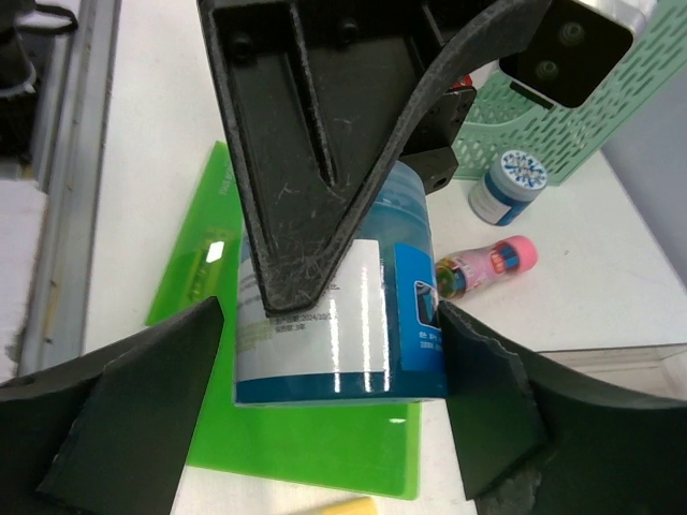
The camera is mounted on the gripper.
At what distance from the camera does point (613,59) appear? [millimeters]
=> 157 mm.
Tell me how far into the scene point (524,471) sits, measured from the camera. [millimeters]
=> 79 mm.
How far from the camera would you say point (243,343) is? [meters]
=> 0.126 m.
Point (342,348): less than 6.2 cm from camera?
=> No.
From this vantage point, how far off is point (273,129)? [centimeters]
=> 12.2 cm.
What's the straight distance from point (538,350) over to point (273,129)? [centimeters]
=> 41.4 cm.
